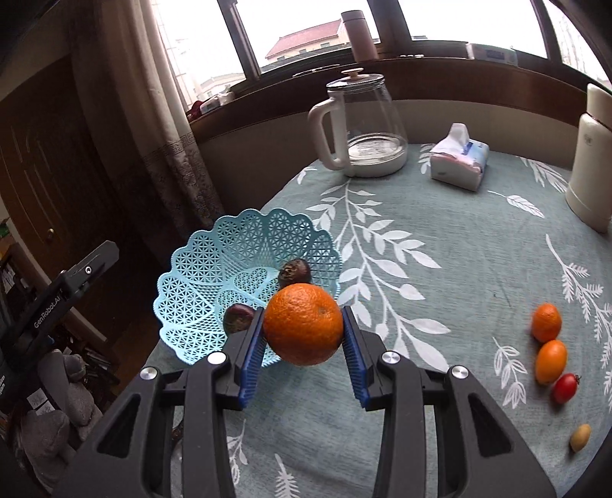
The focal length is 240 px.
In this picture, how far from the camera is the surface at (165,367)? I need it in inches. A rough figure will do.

9 inches.

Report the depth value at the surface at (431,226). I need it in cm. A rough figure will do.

28 centimeters.

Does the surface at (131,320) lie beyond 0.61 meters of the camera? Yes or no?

Yes.

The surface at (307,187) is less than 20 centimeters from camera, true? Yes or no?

No.

